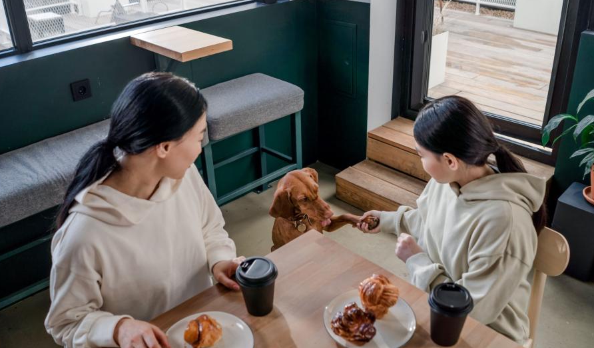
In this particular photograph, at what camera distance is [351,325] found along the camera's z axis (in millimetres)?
1208

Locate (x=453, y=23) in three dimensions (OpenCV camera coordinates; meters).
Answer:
(1.23, -1.18, 4.45)

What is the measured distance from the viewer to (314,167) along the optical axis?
3.82 meters

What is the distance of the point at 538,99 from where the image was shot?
3.93 metres

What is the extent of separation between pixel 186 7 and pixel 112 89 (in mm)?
686

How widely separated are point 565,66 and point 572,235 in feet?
2.73

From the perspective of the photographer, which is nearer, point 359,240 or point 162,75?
point 162,75

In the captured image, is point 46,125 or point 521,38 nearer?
point 46,125

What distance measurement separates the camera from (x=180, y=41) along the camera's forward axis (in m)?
2.65

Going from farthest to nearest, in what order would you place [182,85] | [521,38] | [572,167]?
1. [521,38]
2. [572,167]
3. [182,85]

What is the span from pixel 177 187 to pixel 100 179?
8.0 inches

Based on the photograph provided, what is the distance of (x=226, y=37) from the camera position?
10.3 ft

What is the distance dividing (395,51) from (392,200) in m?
0.95

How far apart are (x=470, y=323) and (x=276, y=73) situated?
8.00 ft

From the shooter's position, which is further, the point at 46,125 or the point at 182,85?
the point at 46,125

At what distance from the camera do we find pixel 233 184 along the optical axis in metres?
3.50

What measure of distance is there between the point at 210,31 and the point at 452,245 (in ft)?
6.58

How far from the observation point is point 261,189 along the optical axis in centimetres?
352

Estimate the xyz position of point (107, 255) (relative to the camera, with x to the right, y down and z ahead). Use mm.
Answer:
(-437, 188, 1315)

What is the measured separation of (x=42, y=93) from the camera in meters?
2.55

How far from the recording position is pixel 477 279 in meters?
1.44

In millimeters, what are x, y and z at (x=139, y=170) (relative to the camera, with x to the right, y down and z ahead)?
(-375, -9, 1357)

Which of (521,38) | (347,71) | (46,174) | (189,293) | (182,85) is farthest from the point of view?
(521,38)
